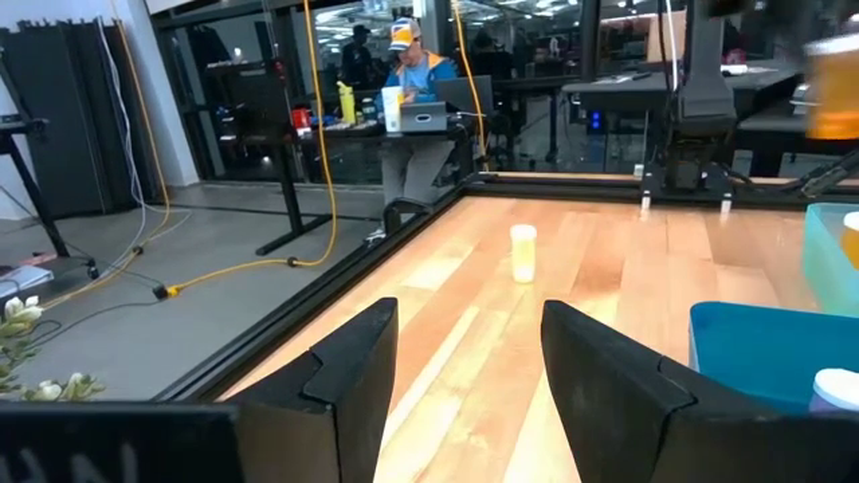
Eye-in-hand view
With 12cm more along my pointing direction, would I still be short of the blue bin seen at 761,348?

Yes.

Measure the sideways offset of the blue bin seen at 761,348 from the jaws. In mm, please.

right: 213

